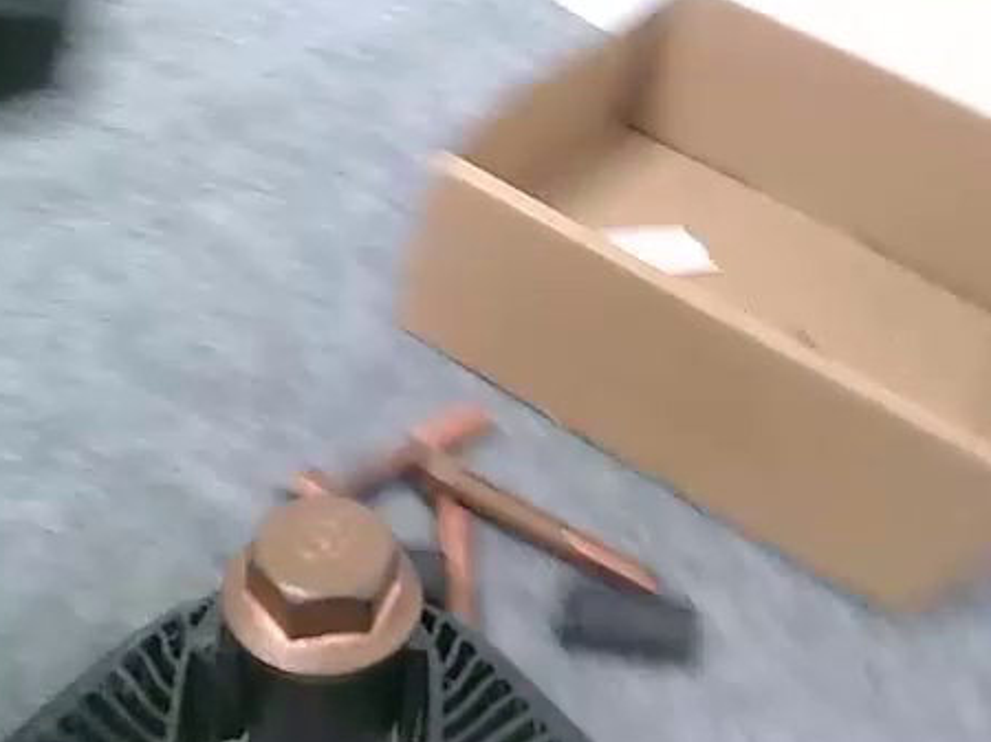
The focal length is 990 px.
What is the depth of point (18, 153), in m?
0.362
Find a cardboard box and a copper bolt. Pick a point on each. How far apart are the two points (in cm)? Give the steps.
Cardboard box: at (844, 386), depth ≈ 25.5 cm
Copper bolt: at (448, 478), depth ≈ 28.4 cm
Gap across the image ≈ 10.2 cm
Depth gap = 28.4 − 25.5 = 2.9 cm
Straight-line distance = √(gap across the image² + depth gap²) = √(10.2² + 2.9²) = 10.6 cm
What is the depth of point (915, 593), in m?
0.285
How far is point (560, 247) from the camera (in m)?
0.277
